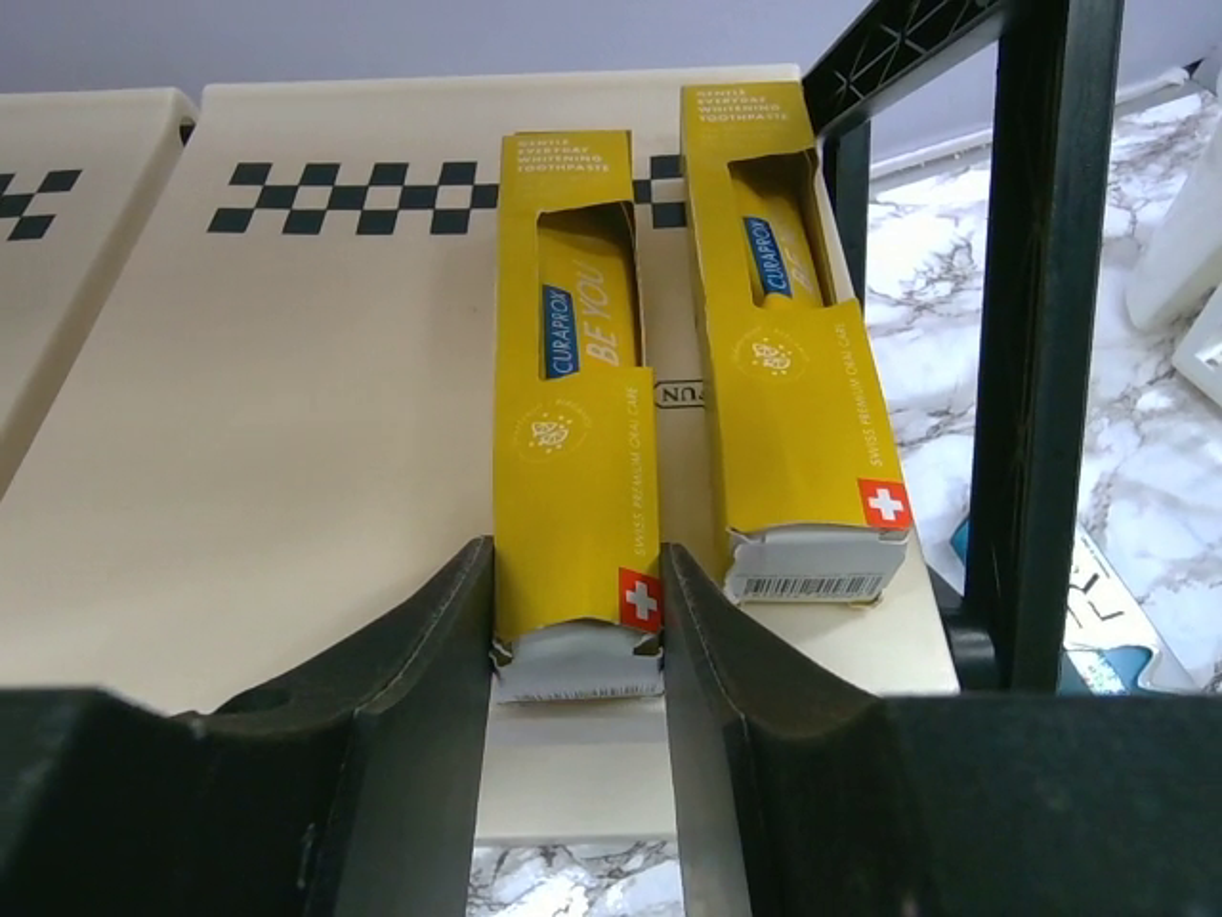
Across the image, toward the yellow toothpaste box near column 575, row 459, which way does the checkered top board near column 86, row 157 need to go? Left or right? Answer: right
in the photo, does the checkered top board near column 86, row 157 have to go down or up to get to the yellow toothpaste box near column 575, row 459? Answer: down
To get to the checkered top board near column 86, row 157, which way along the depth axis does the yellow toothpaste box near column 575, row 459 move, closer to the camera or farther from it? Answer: farther
